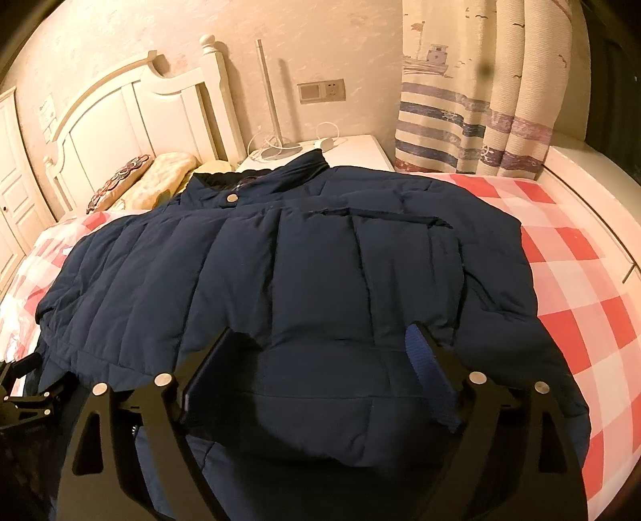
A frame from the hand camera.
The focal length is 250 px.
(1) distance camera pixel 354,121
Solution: The camera is 33.6 in from pixel 354,121.
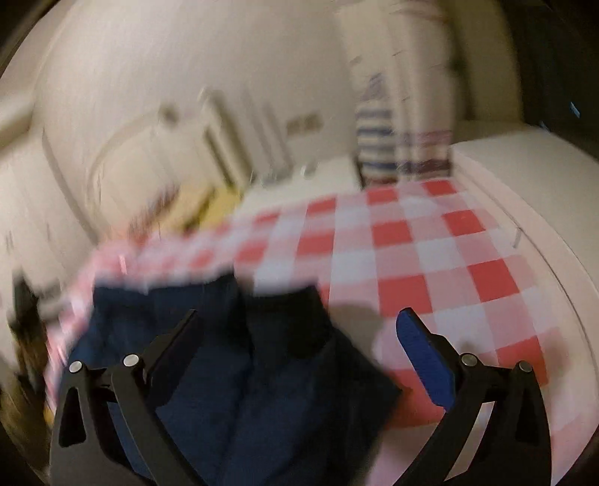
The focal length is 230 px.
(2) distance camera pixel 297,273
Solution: The camera is 12.7 in from pixel 297,273.
